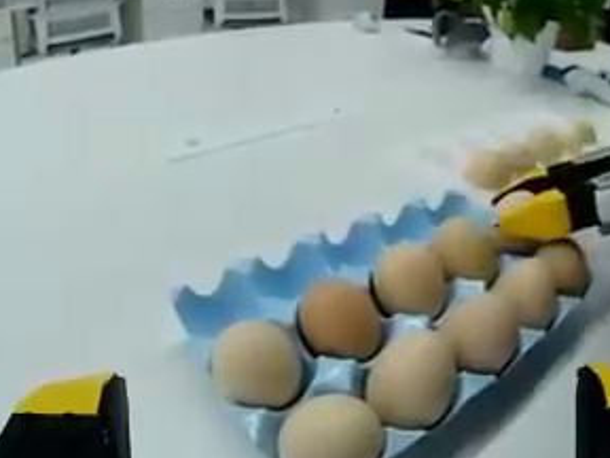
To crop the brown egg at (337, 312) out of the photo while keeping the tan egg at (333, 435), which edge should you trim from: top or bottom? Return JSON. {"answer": "top"}
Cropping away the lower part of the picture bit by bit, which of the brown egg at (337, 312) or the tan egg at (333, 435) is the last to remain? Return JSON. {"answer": "the brown egg"}
